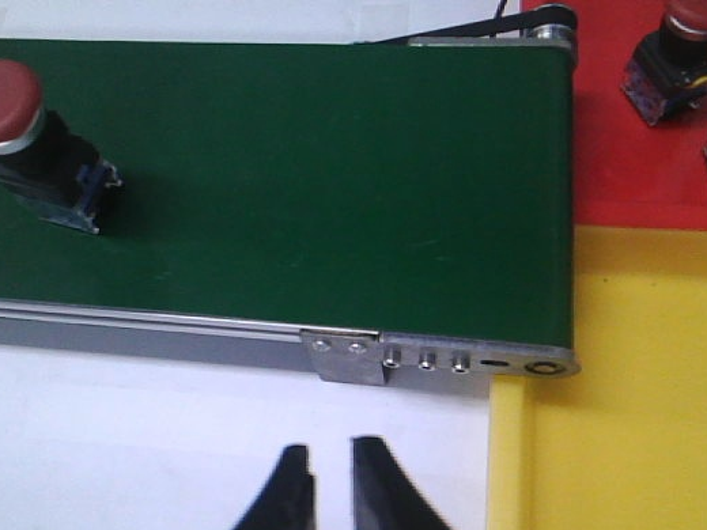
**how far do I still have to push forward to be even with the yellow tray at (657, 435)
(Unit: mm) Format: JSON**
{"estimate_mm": 173}

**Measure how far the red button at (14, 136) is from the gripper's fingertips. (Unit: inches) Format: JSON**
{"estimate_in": 7.7}

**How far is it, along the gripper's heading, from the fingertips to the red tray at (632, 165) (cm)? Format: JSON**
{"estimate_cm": 27.1}

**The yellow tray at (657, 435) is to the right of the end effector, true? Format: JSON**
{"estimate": true}

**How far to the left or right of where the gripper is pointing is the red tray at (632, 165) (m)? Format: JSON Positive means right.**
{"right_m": 0.160}

